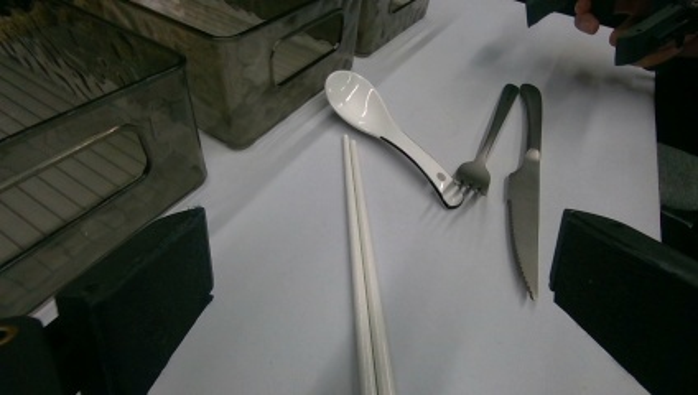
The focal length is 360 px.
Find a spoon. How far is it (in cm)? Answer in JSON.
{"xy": [354, 99], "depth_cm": 27.4}
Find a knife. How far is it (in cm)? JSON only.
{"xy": [524, 178], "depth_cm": 24.9}
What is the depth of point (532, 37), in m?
0.419
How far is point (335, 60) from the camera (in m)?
0.287
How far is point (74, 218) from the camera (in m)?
0.153
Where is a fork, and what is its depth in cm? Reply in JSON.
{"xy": [471, 176], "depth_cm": 24.5}
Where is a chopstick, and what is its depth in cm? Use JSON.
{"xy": [371, 338], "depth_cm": 17.0}
